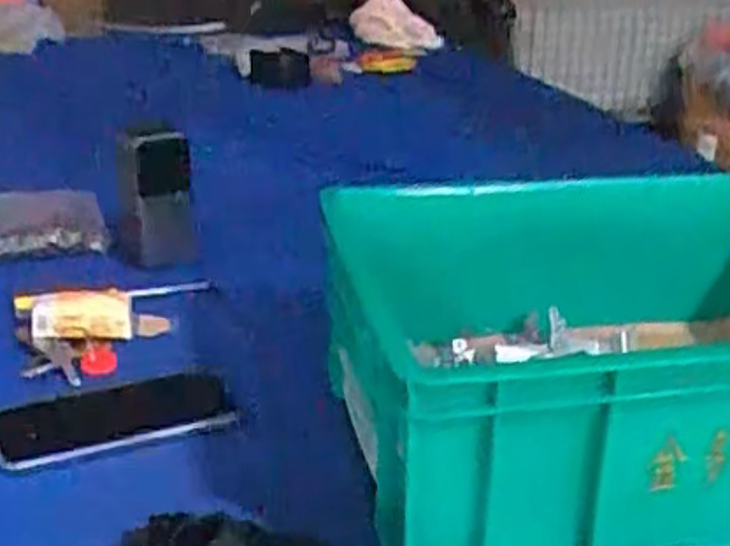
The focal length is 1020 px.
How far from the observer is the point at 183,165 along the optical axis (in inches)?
41.04

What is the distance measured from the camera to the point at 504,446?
551 mm

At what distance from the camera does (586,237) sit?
2.765 ft

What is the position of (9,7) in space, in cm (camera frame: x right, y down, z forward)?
(-57.8, -43.2, 173.9)

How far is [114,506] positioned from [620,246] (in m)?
0.453

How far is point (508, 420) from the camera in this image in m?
0.542

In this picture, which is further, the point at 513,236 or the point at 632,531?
the point at 513,236

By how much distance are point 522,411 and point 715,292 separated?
0.403m

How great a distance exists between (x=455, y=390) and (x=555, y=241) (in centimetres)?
34.6

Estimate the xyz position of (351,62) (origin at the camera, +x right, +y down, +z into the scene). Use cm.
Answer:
(-2.1, -35.0, 171.5)

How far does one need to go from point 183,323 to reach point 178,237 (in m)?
0.349

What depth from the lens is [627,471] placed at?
579mm

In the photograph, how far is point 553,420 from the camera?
54.9 cm

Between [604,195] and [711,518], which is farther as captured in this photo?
[604,195]

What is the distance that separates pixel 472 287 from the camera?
871 mm

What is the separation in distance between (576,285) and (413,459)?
0.366 meters

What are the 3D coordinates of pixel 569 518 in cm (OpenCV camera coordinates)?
(11.9, 14.4, 58.2)

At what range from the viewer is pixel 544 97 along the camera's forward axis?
78.36 inches

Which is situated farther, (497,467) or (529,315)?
(529,315)

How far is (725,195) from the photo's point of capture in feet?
2.699

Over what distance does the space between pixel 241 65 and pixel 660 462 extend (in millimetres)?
1276
